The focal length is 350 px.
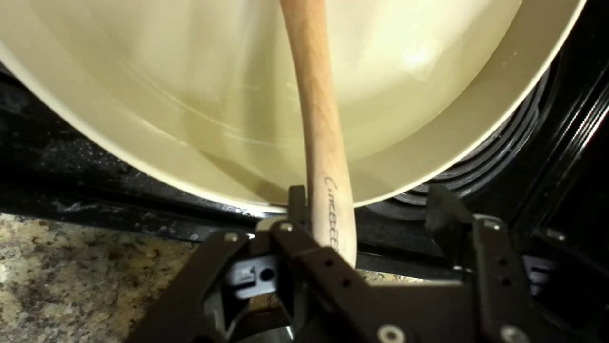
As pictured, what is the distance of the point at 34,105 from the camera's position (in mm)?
165

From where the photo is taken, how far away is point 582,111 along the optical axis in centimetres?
33.1

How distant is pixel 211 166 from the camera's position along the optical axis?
165mm

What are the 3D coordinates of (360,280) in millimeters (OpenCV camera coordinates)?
(14, 28, 90)

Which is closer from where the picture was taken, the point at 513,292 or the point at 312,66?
the point at 513,292

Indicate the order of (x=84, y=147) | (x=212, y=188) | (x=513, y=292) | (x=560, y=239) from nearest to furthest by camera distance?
(x=513, y=292), (x=560, y=239), (x=212, y=188), (x=84, y=147)

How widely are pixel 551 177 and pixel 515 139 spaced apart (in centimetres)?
8.7

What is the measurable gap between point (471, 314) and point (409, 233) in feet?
0.755

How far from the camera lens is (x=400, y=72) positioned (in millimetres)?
216

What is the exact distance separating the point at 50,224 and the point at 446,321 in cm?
26.3

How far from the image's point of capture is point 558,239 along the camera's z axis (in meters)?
0.114

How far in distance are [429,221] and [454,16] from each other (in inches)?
5.22

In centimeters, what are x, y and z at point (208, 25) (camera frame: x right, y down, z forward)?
(-4.6, -6.9, 16.5)

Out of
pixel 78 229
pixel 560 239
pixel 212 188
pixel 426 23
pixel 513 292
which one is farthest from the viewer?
pixel 78 229

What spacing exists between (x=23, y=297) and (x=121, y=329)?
0.252 ft

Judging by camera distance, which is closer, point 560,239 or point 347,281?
point 347,281

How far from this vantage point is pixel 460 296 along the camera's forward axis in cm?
9.2

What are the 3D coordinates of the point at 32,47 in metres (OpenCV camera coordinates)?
(-0.086, -0.039, 0.110)

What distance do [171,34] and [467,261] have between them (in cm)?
15.5

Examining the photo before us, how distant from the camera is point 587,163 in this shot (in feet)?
1.093

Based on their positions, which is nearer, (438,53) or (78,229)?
(438,53)

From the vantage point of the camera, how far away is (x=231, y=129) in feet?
0.596

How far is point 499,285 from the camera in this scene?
0.283ft
